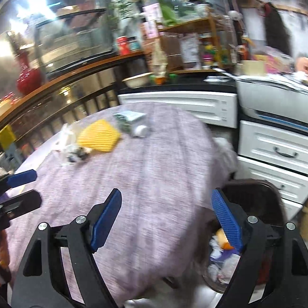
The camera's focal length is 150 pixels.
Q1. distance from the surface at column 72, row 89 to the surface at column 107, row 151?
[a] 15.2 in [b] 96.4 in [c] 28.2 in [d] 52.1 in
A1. d

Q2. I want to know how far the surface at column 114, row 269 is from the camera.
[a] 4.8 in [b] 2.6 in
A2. a

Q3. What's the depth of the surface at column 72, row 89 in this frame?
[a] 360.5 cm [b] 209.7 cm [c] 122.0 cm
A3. c

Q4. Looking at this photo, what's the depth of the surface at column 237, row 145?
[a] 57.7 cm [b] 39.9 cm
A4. a

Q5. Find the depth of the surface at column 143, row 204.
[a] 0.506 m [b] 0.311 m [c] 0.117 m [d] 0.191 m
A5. d

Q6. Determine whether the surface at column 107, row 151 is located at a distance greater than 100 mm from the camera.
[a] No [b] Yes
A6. b

